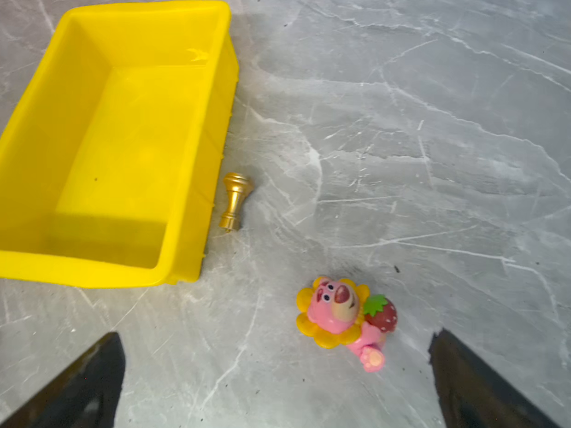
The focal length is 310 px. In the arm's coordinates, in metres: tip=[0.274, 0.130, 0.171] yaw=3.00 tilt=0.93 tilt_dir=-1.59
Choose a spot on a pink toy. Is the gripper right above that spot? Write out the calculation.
Pink toy: at (343, 316)
Spot straight below the gripper: (303, 337)
Offset right in the picture ≈ 0.027 m
Offset up in the picture ≈ 0.012 m
Picture right, in the arm's axes = (cos(yaw), sin(yaw)) = (cos(3.00), sin(3.00)) = (-0.990, 0.141)
Picture up, in the arm's axes = (-sin(yaw), cos(yaw)) = (-0.141, -0.990)
Move = offset right × picture right + offset up × picture up = 0.027 × (-0.990, 0.141) + 0.012 × (-0.141, -0.990) = (-0.028, -0.008) m
Goal = tip + move = (0.274, 0.130) + (-0.028, -0.008) = (0.246, 0.122) m
Length of the move = √((-0.028)² + (-0.008)²) = 0.029 m
Lined up (within 0.02 m)? 0.029 ≥ 0.02, so no
